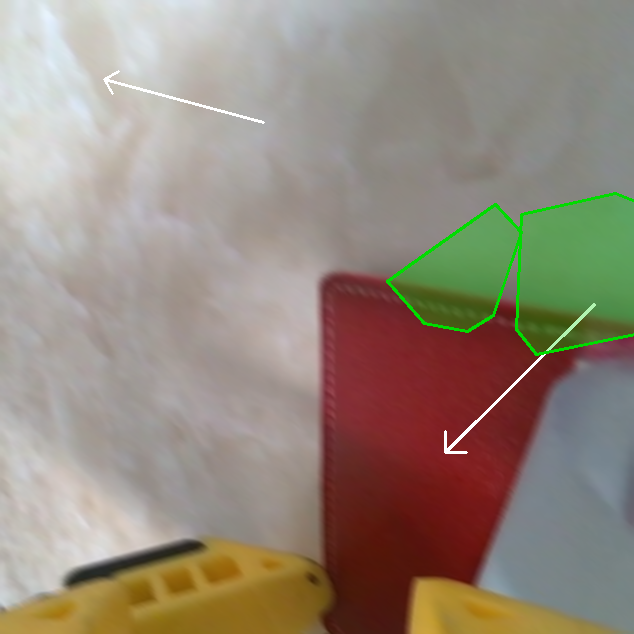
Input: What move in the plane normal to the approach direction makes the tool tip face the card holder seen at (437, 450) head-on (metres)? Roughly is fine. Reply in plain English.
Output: Centering the claw on the card holder seen at (437, 450) means moving it 0.04 meters to the right and 0.00 meters up.
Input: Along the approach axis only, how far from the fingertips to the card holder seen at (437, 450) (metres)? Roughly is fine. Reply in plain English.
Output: In the gripper's forward direction, the gap from the tips to the card holder seen at (437, 450) measures 0.04 meters.
